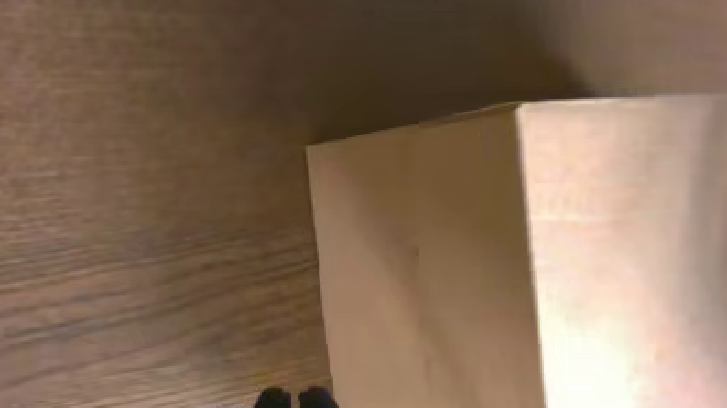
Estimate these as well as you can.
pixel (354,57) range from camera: 9.3 in
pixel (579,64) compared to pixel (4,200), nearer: pixel (4,200)
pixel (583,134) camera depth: 5.9 in
